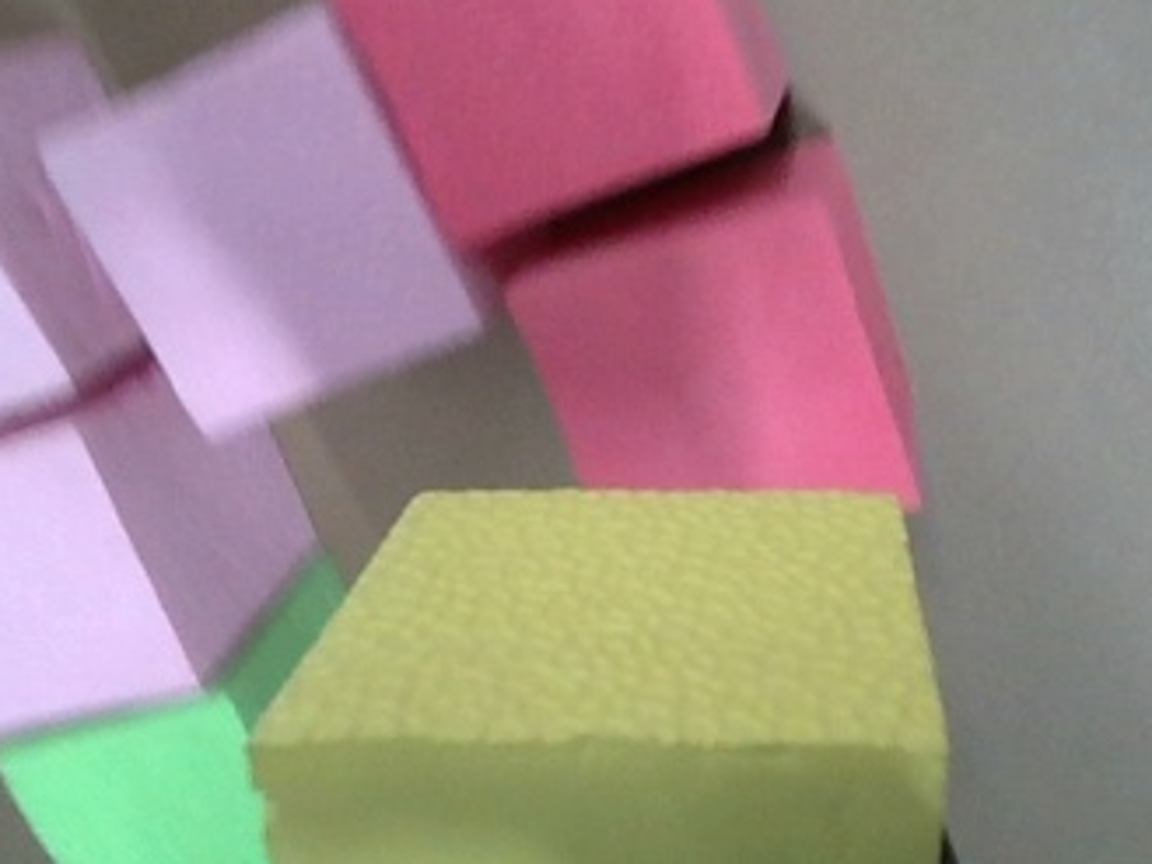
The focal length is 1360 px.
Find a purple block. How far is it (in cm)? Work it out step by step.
Location: (246, 204)
Edge pixels: (179, 71), (340, 386)
Apparent size = √((340 - 179)² + (386 - 71)²) = 354 px
Actual size ≈ 6.0 cm
Depth = focal length × actual size / apparent size = 1360 × 6.0 / 354 = 23.1 cm
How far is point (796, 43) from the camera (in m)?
0.275
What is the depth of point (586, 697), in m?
0.123
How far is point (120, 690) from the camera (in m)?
0.271
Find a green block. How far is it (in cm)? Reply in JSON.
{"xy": [145, 809], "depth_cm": 28.7}
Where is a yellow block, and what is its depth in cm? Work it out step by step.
Location: (597, 767)
Edge pixels: (271, 839), (940, 839)
Apparent size = 940 - 271 = 669 px
Actual size ≈ 5.8 cm
Depth = focal length × actual size / apparent size = 1360 × 5.8 / 669 = 11.8 cm
